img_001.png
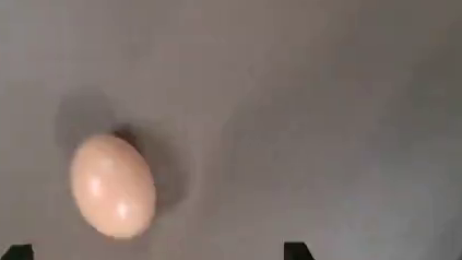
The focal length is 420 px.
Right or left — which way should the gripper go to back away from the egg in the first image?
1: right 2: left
1
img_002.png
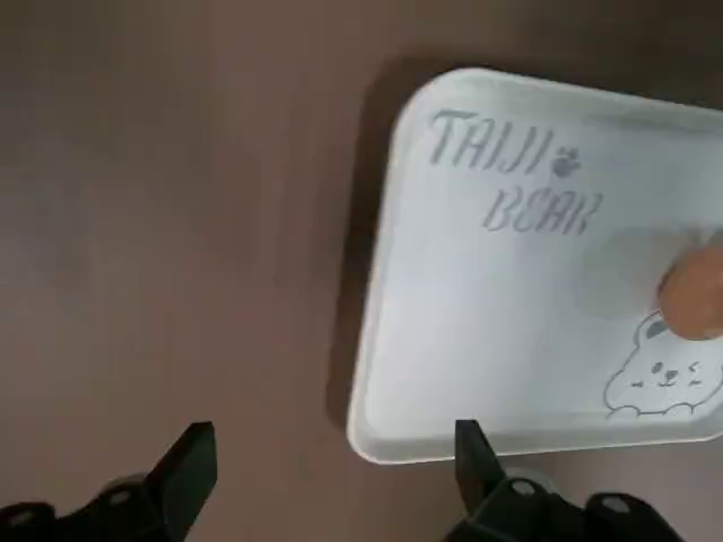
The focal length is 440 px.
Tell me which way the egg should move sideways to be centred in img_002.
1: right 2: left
2
